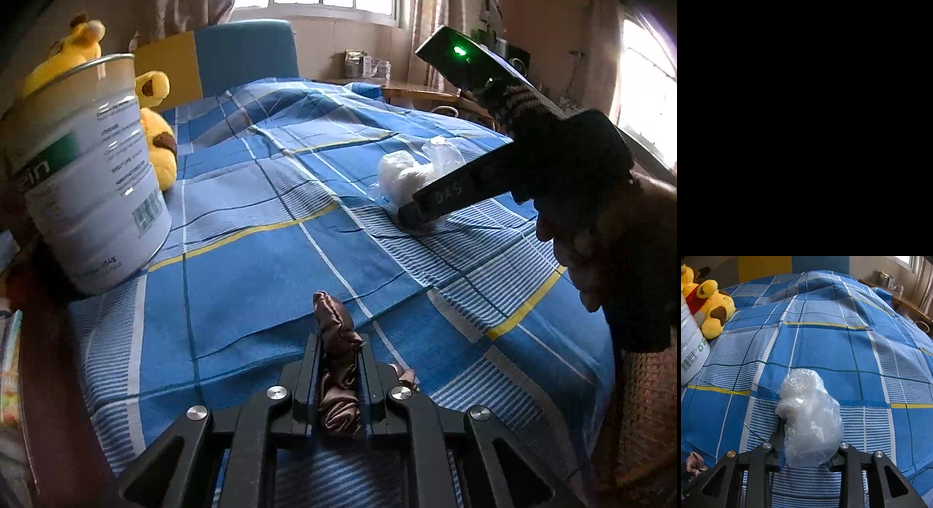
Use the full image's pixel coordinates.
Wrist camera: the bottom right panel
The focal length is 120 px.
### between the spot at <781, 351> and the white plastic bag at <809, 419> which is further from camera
spot at <781, 351>

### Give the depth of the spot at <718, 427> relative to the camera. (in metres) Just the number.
0.109

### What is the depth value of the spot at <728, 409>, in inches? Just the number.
4.8

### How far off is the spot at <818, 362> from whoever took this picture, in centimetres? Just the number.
16.1

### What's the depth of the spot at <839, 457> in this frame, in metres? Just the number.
0.069

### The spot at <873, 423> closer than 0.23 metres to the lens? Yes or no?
yes

